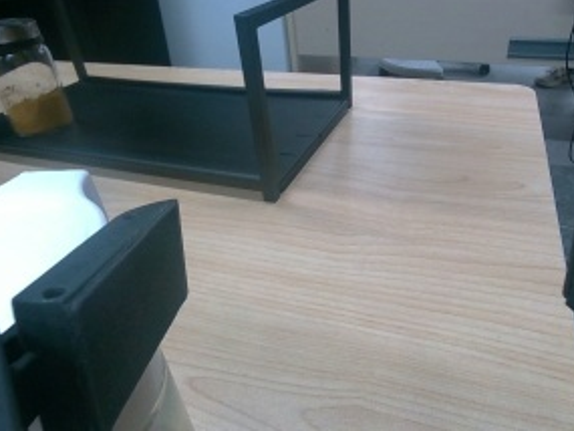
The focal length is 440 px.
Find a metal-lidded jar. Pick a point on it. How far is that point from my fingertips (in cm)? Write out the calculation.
Where the fingertips would meet: at (370, 223), depth ≈ 11.2 cm
Metal-lidded jar: at (19, 73), depth ≈ 47.3 cm
Ahead = object depth - fingertip depth = 47.3 - 11.2 = 36.1 cm
Right of the fingertips ≈ -35.3 cm
Down from the fingertips ≈ -13.7 cm
Total distance = √(ahead² + right² + down²) = √(36.1² + (-35.3)² + (-13.7)²) = 52.3 cm
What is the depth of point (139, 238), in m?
0.075
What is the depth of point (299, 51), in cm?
181.7
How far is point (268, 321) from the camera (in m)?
0.256
